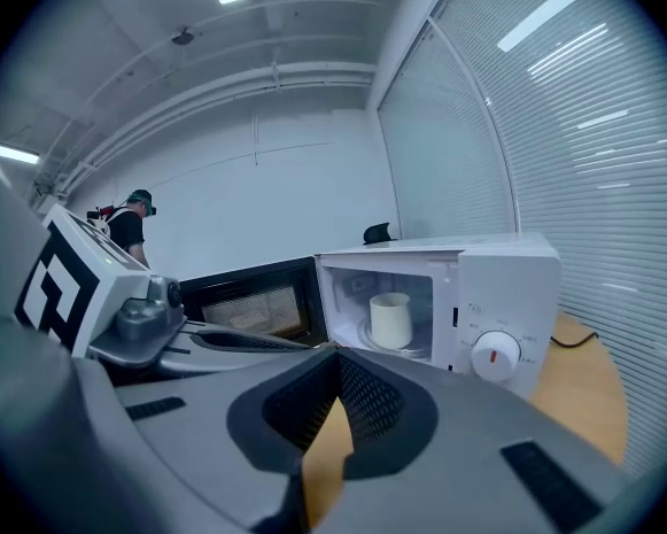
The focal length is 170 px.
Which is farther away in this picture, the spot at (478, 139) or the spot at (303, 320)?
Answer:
The spot at (478, 139)
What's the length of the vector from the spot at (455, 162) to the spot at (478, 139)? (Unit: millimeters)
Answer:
212 mm
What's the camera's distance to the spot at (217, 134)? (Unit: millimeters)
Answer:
1625 mm
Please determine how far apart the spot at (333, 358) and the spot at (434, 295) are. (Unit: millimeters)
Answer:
154 mm
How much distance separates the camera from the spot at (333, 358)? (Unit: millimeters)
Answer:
96 mm
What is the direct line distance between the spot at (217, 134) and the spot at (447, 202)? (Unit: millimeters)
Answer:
2597 mm
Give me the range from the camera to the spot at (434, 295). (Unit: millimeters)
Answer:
189 mm
